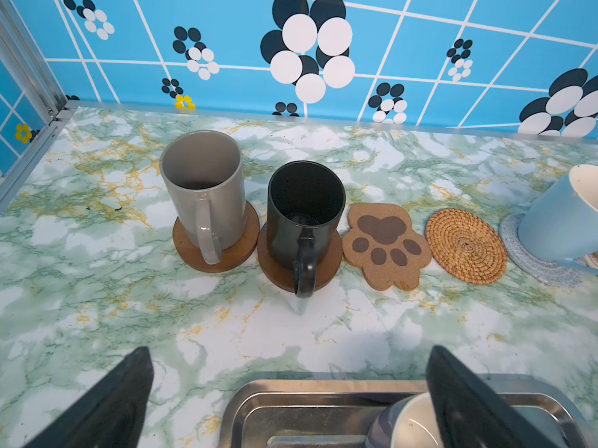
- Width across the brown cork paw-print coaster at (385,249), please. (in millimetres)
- Around 117 millimetres across.
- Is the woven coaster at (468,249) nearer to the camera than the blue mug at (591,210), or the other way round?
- Going with the blue mug.
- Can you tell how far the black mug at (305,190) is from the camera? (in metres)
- It's 0.341 metres away.
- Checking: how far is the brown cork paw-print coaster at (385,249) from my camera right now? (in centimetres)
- 37.8 centimetres, roughly.
